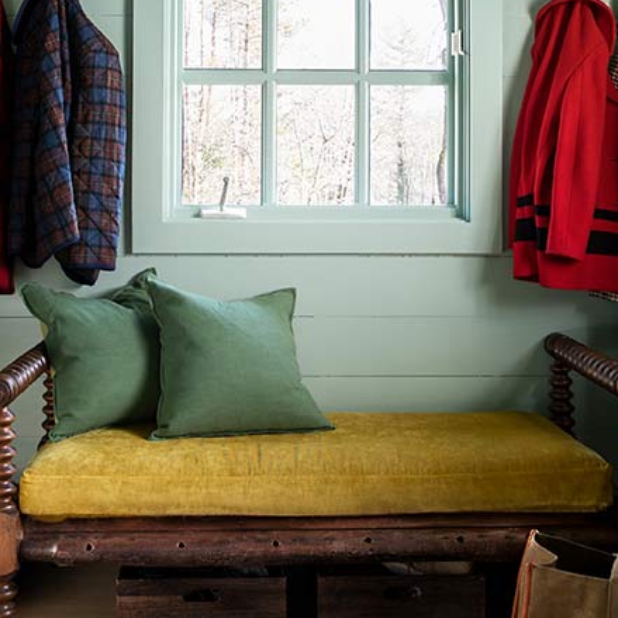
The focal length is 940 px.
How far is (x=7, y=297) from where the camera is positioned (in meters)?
3.03

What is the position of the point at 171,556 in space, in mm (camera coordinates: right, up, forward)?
(-344, -618, 2352)

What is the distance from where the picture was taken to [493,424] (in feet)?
9.08

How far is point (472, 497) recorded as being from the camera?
7.86ft

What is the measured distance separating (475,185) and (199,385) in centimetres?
114

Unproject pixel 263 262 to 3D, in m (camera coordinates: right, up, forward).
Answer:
(-0.15, 0.15, 3.06)

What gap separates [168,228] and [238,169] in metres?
0.33

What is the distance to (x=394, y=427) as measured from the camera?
2.72 metres

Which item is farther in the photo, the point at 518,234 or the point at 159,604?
the point at 518,234

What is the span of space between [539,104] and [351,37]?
0.67 meters

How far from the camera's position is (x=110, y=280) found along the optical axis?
3021 millimetres

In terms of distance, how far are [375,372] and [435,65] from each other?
104cm

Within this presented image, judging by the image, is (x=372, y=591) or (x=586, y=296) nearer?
(x=372, y=591)

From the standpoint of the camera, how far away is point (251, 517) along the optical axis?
7.85 ft

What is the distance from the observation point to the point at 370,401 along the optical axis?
10.2 ft

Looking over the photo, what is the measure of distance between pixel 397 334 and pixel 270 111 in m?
0.85

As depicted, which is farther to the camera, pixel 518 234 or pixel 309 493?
pixel 518 234

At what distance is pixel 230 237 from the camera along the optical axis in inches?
119

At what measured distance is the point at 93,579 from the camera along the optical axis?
9.71ft

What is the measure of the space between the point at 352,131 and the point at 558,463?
132 centimetres

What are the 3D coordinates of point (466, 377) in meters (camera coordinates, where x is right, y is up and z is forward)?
(0.52, -0.23, 3.10)
